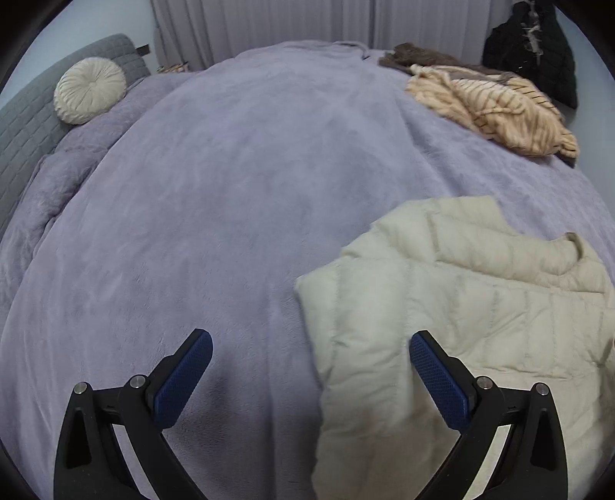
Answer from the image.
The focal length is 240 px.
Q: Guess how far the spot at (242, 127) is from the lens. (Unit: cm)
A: 27.3 cm
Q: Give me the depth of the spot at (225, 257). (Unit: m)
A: 0.176 m
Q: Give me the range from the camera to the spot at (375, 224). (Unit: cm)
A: 16.6 cm
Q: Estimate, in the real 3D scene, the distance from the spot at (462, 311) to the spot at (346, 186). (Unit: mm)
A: 148 mm
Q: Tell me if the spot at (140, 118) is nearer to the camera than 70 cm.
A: yes
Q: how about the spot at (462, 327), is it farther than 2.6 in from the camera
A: yes
